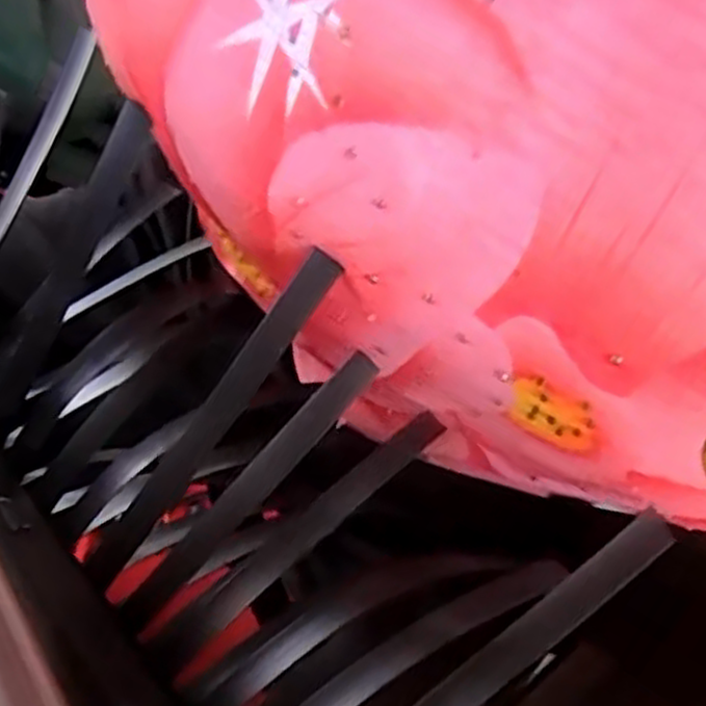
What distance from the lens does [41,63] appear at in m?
1.235

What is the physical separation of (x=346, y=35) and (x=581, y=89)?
0.152 ft

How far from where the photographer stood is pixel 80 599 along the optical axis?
0.198 metres

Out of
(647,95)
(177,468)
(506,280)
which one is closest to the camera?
(647,95)

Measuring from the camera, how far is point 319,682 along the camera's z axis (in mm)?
182

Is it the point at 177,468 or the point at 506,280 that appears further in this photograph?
the point at 177,468

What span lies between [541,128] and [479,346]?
0.152 ft

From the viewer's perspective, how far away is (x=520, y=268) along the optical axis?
0.559 feet

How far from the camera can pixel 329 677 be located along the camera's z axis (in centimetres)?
18.2

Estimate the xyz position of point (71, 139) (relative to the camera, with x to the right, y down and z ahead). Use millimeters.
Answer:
(-433, -319, 1272)

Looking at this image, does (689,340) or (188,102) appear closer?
(689,340)

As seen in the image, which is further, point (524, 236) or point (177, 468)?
point (177, 468)

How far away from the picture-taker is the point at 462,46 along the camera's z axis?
0.161 metres

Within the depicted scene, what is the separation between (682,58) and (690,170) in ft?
0.057

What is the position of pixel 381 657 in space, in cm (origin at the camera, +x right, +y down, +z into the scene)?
(0.7, 7.1, 18.2)

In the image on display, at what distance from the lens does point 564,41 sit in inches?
6.09

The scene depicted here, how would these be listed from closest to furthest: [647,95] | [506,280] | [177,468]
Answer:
[647,95]
[506,280]
[177,468]

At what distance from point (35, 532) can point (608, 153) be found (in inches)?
6.44

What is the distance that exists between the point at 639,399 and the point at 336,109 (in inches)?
3.31

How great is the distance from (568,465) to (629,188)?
0.067 meters

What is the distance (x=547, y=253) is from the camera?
16.7 centimetres

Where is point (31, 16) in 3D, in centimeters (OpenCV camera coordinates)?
(-47.1, -48.2, 123.5)

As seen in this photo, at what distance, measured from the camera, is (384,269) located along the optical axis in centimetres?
18.8
